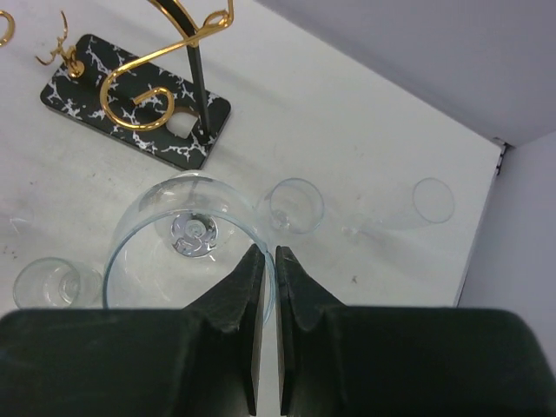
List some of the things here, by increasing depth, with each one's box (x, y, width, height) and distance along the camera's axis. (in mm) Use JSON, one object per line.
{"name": "small clear glass", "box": [259, 178, 66, 57], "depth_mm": 372}
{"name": "small clear glass", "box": [13, 257, 89, 51], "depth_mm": 382}
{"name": "small clear glass", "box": [342, 178, 113, 60], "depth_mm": 392}
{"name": "black and gold stand", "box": [37, 0, 197, 169], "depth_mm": 529}

